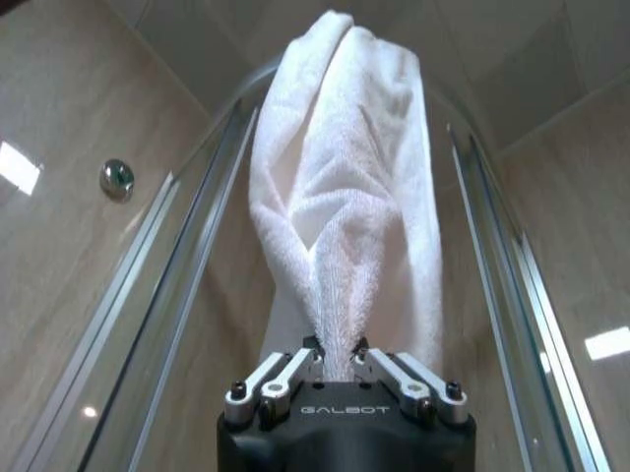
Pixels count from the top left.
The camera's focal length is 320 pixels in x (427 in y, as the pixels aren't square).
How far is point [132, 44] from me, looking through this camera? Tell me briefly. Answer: The depth of point [132, 44] is 116.4 centimetres.
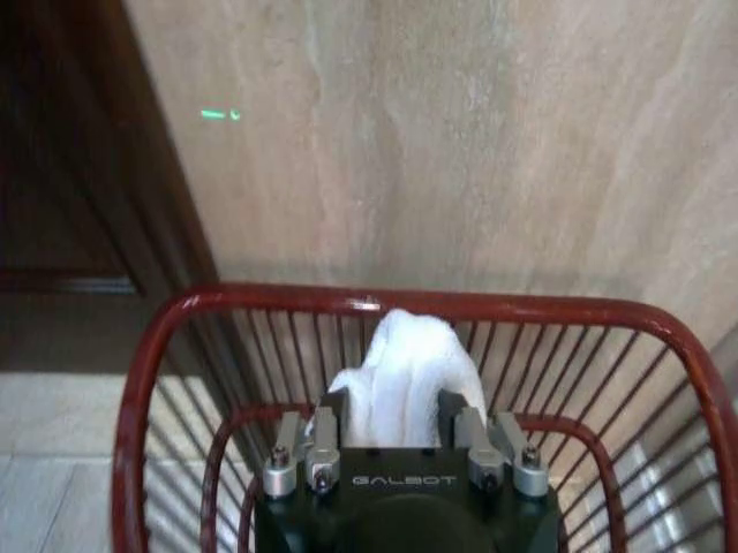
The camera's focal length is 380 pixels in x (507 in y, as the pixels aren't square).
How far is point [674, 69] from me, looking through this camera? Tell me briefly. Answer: The depth of point [674, 69] is 22.5 centimetres.
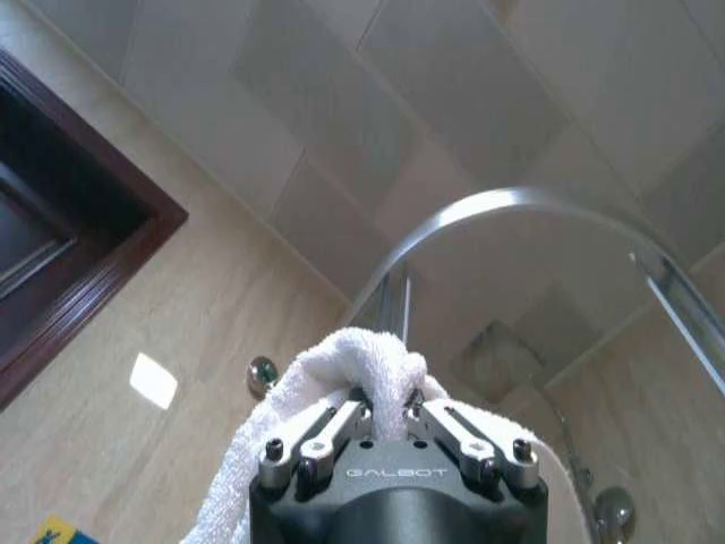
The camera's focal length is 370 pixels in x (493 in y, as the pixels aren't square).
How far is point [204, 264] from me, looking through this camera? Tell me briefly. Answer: The depth of point [204, 264] is 113.8 centimetres.
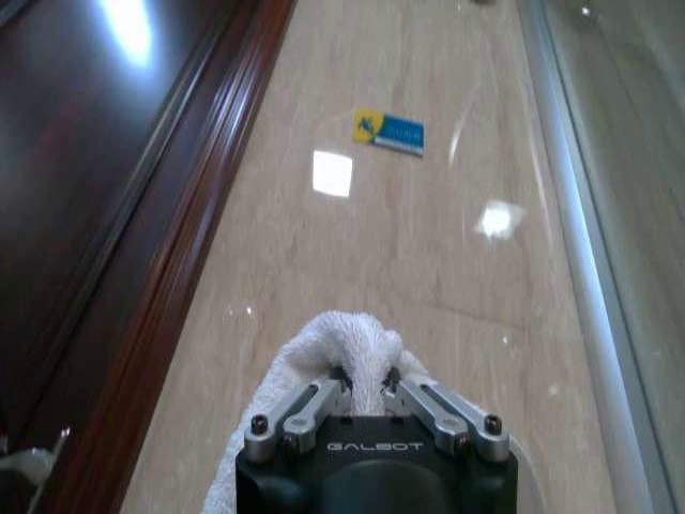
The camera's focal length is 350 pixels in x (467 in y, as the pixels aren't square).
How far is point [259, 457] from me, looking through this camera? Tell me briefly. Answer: The depth of point [259, 457] is 12.2 centimetres.
